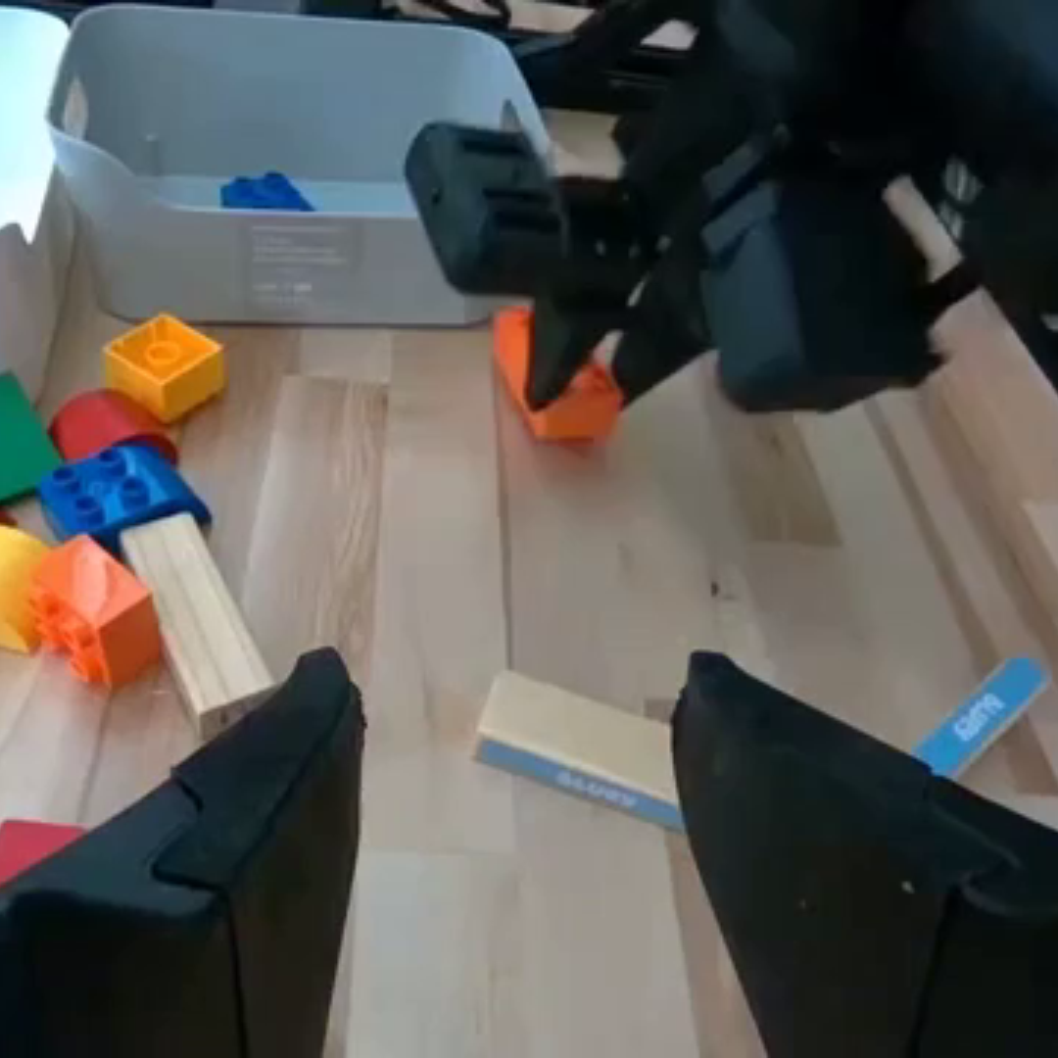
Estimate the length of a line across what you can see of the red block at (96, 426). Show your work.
Actual size ~ 3.8 cm
Endpoints: (51, 425), (163, 428)
Apparent size = sqrt((163 - 51)**2 + (428 - 425)**2) = 112 px
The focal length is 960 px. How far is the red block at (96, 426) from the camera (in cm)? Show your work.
Depth = focal length * actual size / apparent size = 960 * 3.8 / 112 = 32.6 cm
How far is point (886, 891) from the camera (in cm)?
6.4
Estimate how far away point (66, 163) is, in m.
0.357
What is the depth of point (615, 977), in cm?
24.4
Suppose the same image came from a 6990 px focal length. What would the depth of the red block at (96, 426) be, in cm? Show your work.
Depth = focal length * actual size / apparent size = 6990 * 3.8 / 112 = 237.2 cm
